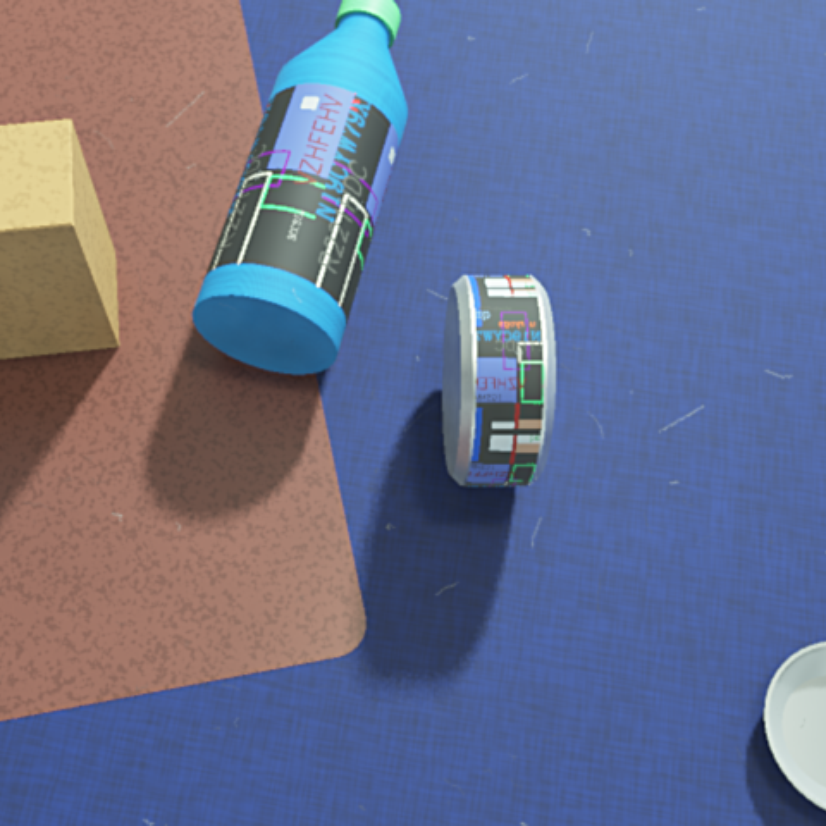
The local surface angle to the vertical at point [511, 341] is 84 deg.
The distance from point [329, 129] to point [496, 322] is 12.5cm.
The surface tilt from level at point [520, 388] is 29 deg.
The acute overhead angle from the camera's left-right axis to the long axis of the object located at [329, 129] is 77 deg.
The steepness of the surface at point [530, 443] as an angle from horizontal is 59 deg.
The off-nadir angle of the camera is 25 deg.
